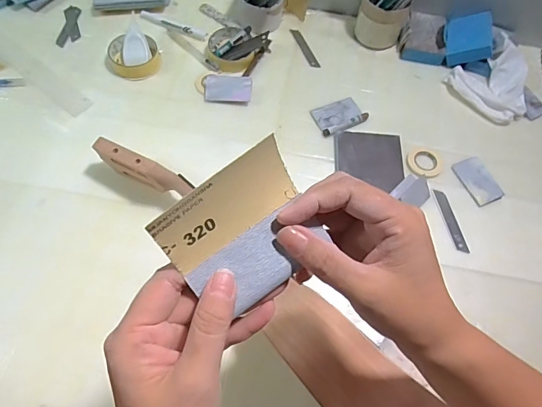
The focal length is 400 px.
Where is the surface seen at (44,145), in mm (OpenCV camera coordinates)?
(-335, -86, 579)

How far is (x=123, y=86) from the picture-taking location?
64.1cm

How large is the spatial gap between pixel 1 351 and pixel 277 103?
0.509m

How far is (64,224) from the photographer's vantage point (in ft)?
1.768

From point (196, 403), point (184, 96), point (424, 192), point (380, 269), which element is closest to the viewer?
point (196, 403)

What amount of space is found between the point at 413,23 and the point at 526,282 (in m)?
0.471

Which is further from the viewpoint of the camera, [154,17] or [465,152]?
[154,17]

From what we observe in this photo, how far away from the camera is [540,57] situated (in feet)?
2.333

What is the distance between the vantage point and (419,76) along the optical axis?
691 millimetres

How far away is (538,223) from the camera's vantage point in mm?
575

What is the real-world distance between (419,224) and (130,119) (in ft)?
1.715

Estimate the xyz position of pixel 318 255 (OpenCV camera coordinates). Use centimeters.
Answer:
(2.5, 2.8, 21.2)

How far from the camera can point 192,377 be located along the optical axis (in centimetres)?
18.6

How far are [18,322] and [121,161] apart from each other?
0.236 m

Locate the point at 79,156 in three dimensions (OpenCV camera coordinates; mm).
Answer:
(-281, -69, 577)

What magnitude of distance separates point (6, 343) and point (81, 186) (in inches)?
8.57

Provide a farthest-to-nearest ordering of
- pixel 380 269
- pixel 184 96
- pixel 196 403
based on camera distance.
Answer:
1. pixel 184 96
2. pixel 380 269
3. pixel 196 403

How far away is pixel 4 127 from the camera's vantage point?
585 millimetres

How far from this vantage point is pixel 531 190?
595mm

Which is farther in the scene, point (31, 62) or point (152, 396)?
point (31, 62)

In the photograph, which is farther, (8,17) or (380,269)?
(8,17)

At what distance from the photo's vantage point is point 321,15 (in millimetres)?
751

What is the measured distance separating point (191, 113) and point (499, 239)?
490 mm
